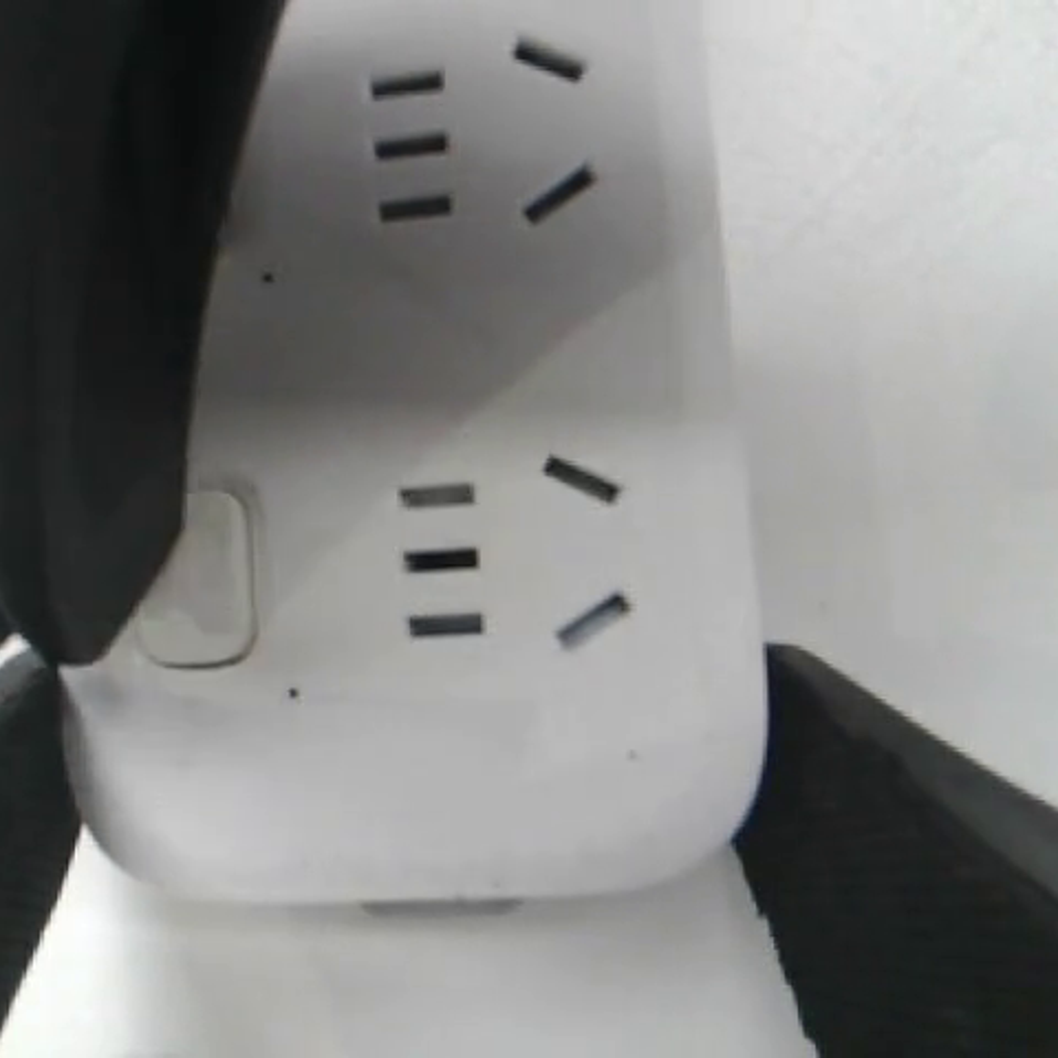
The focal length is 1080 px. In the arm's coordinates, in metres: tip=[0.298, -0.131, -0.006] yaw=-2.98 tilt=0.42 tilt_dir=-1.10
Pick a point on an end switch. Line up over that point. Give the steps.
End switch: at (203, 580)
Where the gripper would land: (420, 769)
Error right in the picture: about -0.019 m
Error up in the picture: about 0.021 m
Picture right, in the arm's axes = (cos(yaw), sin(yaw)) = (cos(-2.98), sin(-2.98)) = (-0.987, -0.161)
Picture up, in the arm's axes = (-sin(yaw), cos(yaw)) = (0.161, -0.987)
Move = error right * picture right + error up * picture up = -0.019 * (-0.987, -0.161) + 0.021 * (0.161, -0.987) = (0.022, -0.018) m
Goal = tip + move = (0.298, -0.131) + (0.022, -0.018) = (0.320, -0.149) m
Distance to move = sqrt(0.022^2 + (-0.018)^2) = 0.028 m
Lined up to begin with (within 0.02 m)? 0.028 >= 0.02, so no
